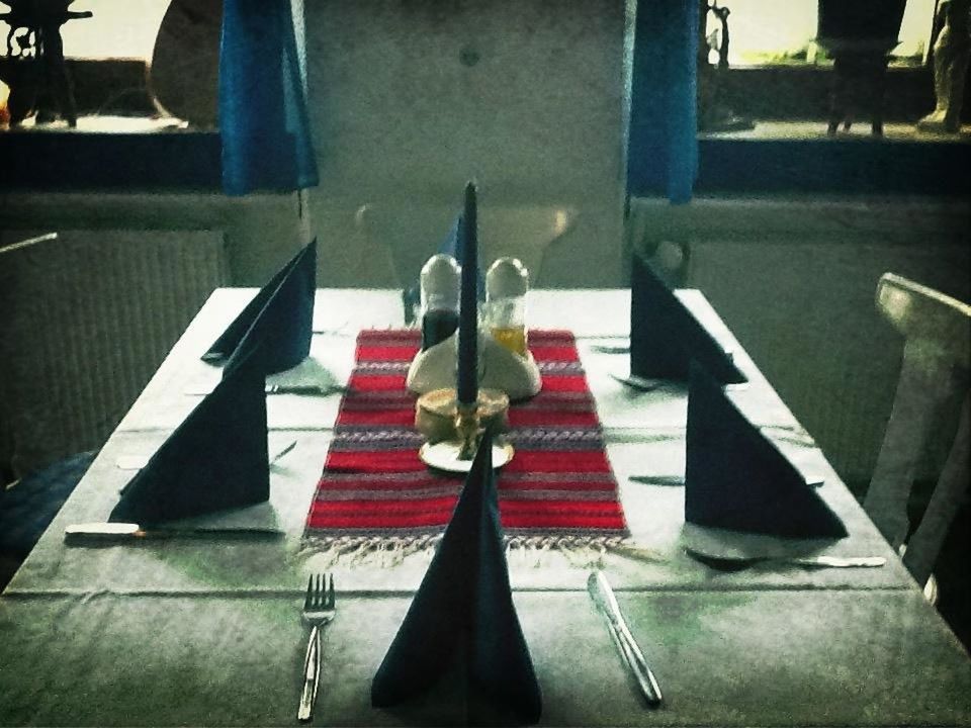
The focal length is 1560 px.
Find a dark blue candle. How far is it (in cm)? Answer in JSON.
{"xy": [469, 303], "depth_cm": 173.3}
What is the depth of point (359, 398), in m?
2.083
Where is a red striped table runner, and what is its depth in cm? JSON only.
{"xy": [426, 496], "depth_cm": 176.8}
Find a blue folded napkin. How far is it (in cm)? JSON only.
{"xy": [207, 456], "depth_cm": 173.2}
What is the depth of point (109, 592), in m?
1.588
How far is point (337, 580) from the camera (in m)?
1.613
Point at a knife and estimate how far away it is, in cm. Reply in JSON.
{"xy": [155, 534], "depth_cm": 169.6}
